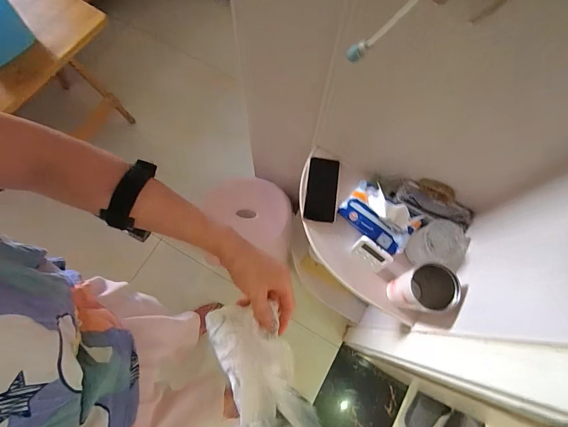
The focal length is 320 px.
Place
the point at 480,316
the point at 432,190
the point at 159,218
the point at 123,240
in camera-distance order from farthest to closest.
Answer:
the point at 123,240 → the point at 432,190 → the point at 480,316 → the point at 159,218

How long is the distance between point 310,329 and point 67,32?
1264 millimetres

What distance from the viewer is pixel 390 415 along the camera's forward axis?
111.8 cm

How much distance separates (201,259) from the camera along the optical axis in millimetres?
1340

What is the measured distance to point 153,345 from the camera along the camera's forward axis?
435mm

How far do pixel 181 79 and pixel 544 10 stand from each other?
1586mm

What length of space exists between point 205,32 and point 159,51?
30.2cm

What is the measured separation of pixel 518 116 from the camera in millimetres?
619

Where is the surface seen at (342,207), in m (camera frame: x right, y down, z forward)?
(0.127, -0.013, 0.705)

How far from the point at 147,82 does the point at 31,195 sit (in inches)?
35.98

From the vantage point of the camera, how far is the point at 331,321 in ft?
4.033

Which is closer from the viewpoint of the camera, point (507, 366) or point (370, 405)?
point (507, 366)

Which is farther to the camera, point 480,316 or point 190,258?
point 190,258

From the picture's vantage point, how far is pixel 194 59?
1.616 metres

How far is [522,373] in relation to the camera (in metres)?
0.352

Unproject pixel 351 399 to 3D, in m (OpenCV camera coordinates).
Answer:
(0.240, 0.665, 1.158)

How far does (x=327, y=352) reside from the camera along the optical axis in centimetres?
117.8

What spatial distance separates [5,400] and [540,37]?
75.4cm

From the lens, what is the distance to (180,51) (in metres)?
1.616

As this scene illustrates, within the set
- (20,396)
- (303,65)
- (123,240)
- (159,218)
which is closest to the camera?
(20,396)

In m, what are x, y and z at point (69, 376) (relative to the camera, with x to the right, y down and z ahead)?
(-0.167, 0.126, 0.252)

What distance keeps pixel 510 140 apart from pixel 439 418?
94.7cm

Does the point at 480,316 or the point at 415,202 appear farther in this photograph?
the point at 415,202
